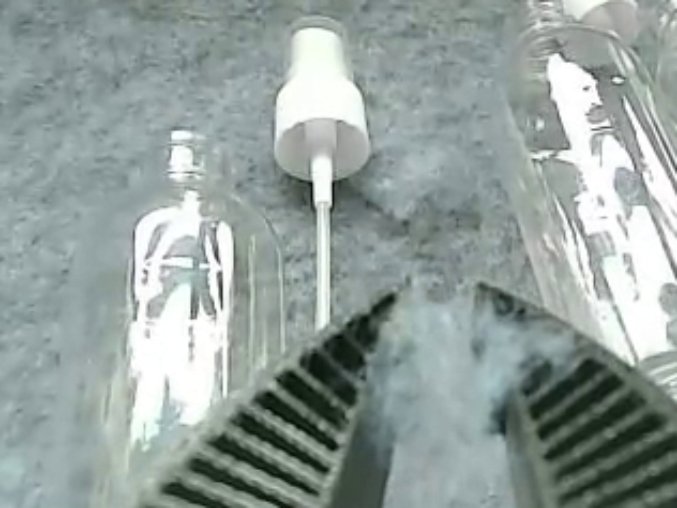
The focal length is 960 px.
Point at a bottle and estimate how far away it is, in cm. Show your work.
Position in the image: (178, 273)
Opposite edges: (81, 325), (281, 310)
Apparent span = √((281 - 81)² + (325 - 310)²) = 201 px
Physical span ≈ 4.2 cm
Distance from the camera = focal length × physical span / apparent span = 960 × 4.2 / 201 = 20.1 cm
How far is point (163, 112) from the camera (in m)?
0.25
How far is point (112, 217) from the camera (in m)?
0.23
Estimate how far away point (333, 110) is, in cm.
22.6
